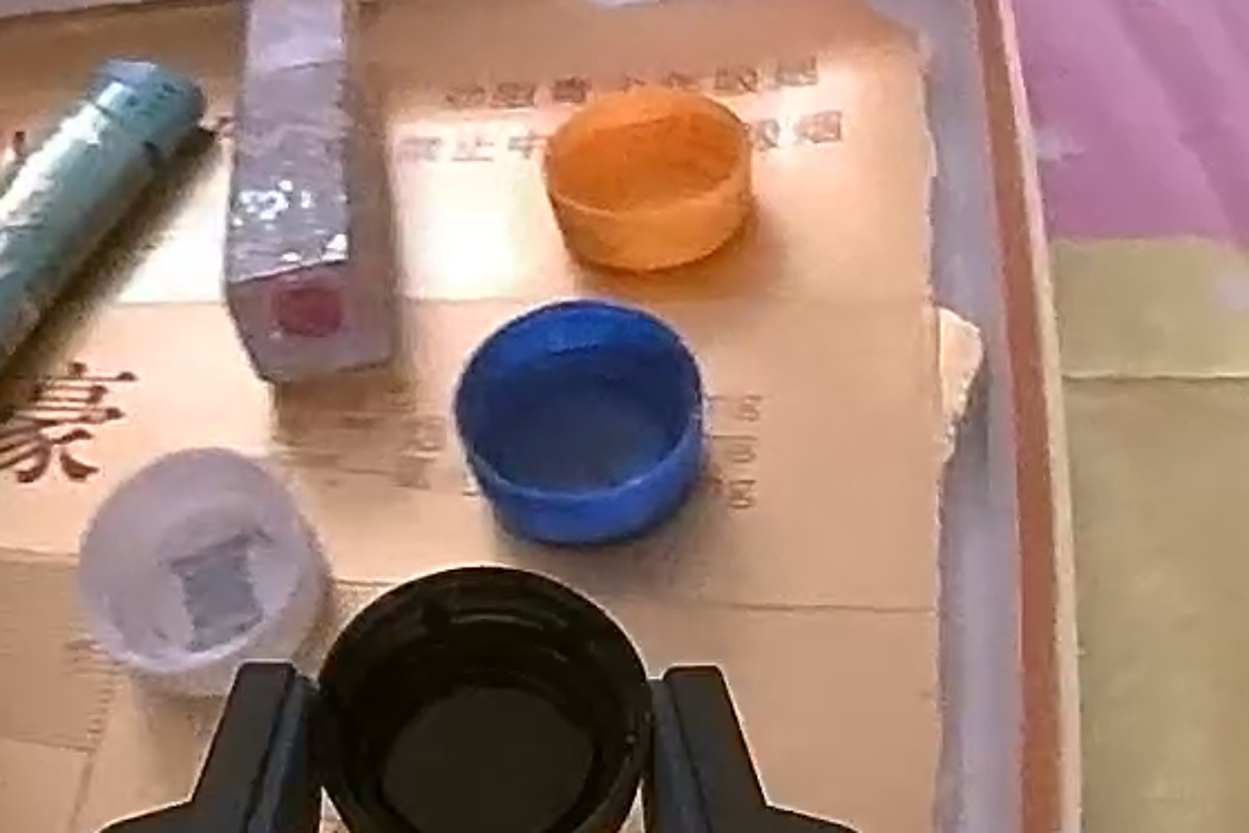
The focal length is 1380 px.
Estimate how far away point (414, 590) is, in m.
0.13
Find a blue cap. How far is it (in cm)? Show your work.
Position in the image: (584, 396)
Opposite edges: (468, 451), (700, 393)
Apparent size = √((700 - 468)² + (451 - 393)²) = 239 px
True size ≈ 3.0 cm
Distance from the camera = focal length × true size / apparent size = 1380 × 3.0 / 239 = 17.3 cm
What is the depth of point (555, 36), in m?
0.24
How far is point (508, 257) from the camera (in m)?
0.21
